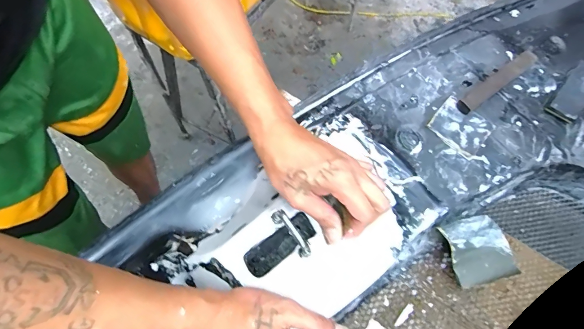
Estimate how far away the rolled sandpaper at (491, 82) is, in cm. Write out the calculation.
Opposite edges: (458, 110), (533, 52)
True size ≈ 12.6 cm
Size in pixels = √((533 - 458)² + (110 - 52)²) = 95 px
Focal length ≈ 340 px
Depth = focal length · true size / size in pixels = 340 · 12.6 / 95 = 45.1 cm
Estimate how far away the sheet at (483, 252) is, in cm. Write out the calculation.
Opposite edges: (465, 218), (490, 282)
True size ≈ 8.3 cm
Size in pixels = √((490 - 465)² + (282 - 218)²) = 69 px
Depth = focal length · true size / size in pixels = 340 · 8.3 / 69 = 40.9 cm
